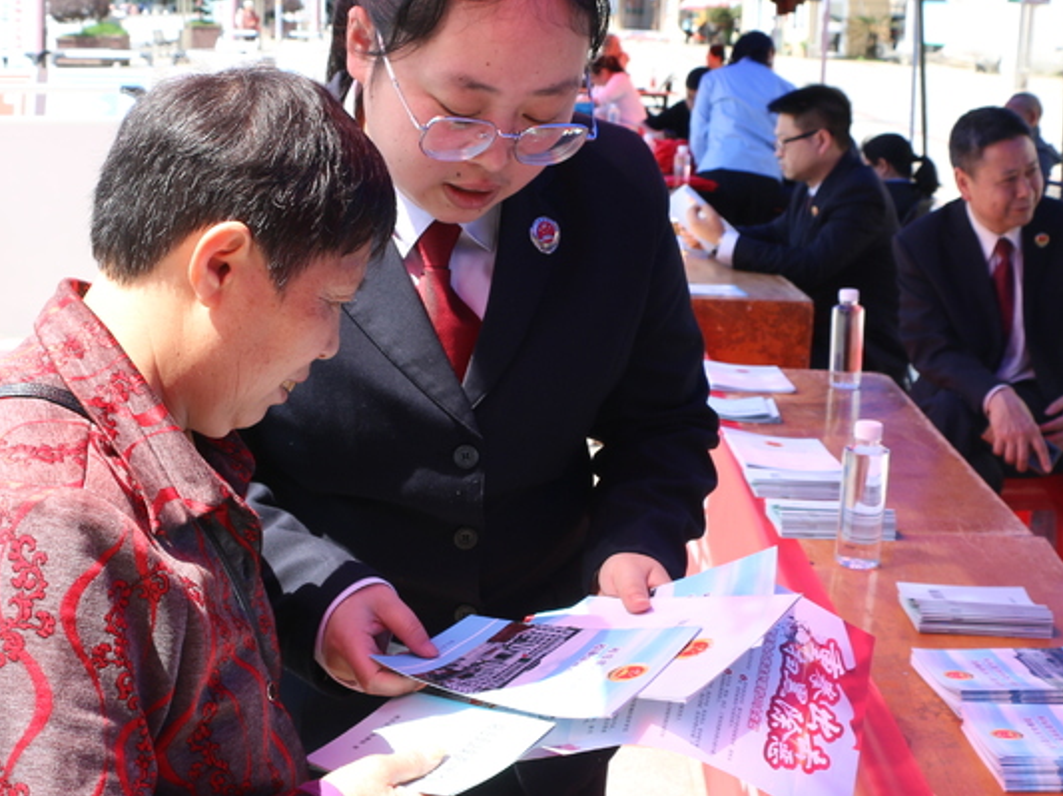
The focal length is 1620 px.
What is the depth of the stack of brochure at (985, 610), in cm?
232.4
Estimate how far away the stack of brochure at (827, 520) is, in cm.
288.5
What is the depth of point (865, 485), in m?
2.627
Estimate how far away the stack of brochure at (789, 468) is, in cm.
324.0
